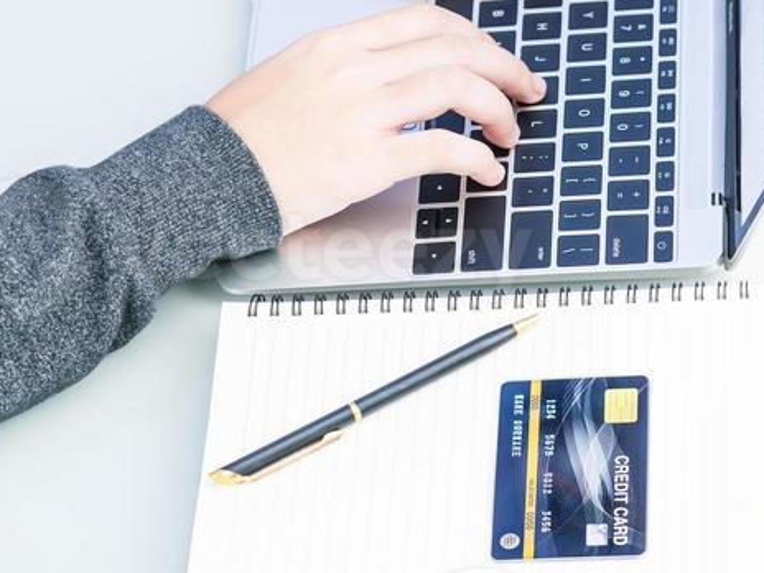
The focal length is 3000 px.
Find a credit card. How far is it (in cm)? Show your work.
Position in the image: (572, 468)
Opposite edges: (549, 557), (595, 376)
Size in pixels = √((595 - 549)² + (557 - 376)²) = 187 px
Physical size ≈ 6.7 cm
Distance = focal length · physical size / size in pixels = 3000 · 6.7 / 187 = 107.5 cm
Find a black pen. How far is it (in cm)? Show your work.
Position in the image: (358, 410)
Opposite edges: (219, 483), (535, 318)
Size in pixels = √((535 - 219)² + (483 - 318)²) = 356 px
Physical size ≈ 13.1 cm
Distance = focal length · physical size / size in pixels = 3000 · 13.1 / 356 = 110.4 cm
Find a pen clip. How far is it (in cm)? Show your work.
Position in the image: (279, 463)
Opposite edges: (218, 484), (343, 430)
Size in pixels = √((343 - 218)² + (484 - 430)²) = 136 px
Physical size ≈ 5.0 cm
Distance = focal length · physical size / size in pixels = 3000 · 5.0 / 136 = 110.3 cm
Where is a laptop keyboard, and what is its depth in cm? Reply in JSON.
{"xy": [585, 69], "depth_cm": 121.5}
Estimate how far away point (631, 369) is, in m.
1.100
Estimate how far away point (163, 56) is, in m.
1.271
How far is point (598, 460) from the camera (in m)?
1.073
